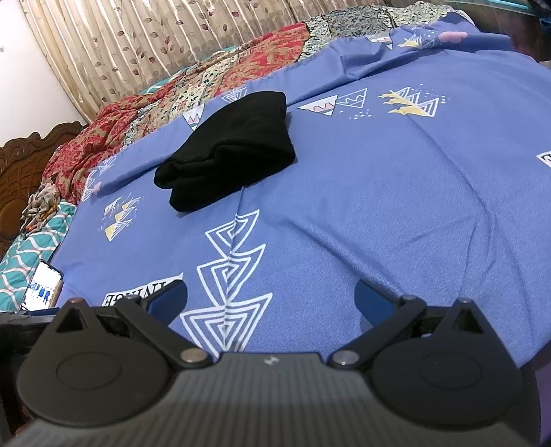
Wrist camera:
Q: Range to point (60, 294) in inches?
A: Approximately 16.5 inches.
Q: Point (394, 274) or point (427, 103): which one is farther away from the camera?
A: Probably point (427, 103).
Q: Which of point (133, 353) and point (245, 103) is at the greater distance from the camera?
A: Point (245, 103) is further away.
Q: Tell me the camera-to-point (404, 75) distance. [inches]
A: Depth: 16.0 inches.
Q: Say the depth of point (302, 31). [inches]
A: Point (302, 31) sits about 27.3 inches away.
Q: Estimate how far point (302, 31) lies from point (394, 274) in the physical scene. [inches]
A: ~34.2 inches
